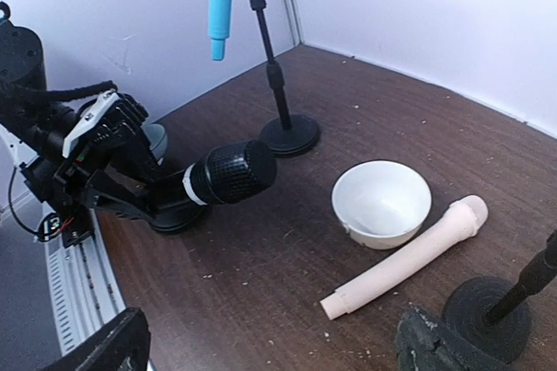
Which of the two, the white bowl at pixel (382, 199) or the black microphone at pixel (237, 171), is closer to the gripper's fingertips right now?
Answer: The black microphone.
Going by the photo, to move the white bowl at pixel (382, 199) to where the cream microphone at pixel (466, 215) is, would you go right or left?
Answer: Right.
